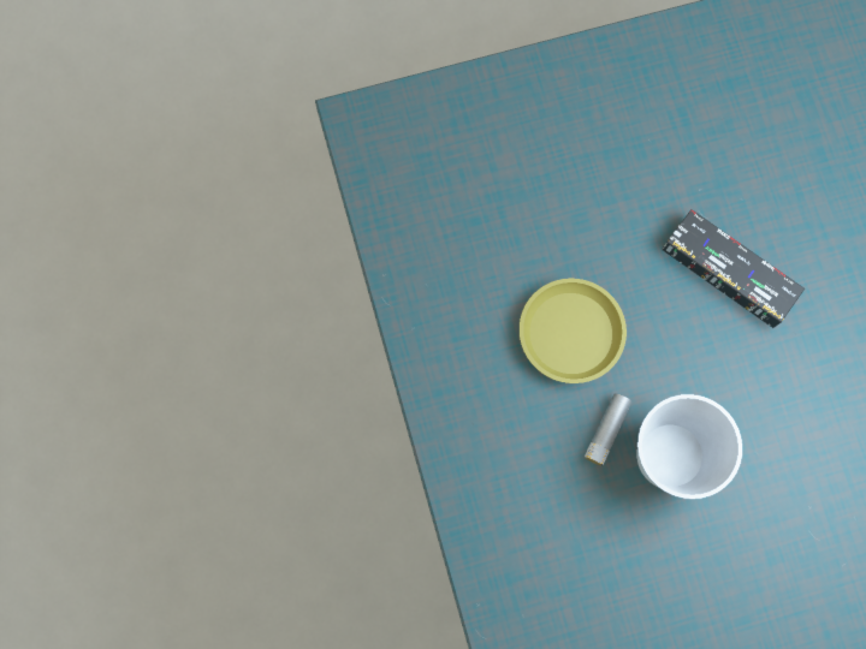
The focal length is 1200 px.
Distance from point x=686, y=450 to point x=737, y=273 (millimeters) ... 170
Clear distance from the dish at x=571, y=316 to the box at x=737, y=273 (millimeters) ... 71
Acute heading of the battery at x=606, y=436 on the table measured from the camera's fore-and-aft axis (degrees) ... 22
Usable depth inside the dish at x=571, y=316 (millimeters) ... 13
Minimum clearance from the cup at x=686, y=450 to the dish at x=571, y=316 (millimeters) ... 60
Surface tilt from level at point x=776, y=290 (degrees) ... 0
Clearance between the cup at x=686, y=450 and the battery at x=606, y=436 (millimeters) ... 20
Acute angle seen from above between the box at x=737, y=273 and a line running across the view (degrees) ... 37
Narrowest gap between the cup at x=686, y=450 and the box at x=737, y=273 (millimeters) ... 119
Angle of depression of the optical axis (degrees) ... 78
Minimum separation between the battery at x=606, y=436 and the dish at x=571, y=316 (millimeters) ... 20
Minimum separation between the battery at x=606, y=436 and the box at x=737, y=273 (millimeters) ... 139
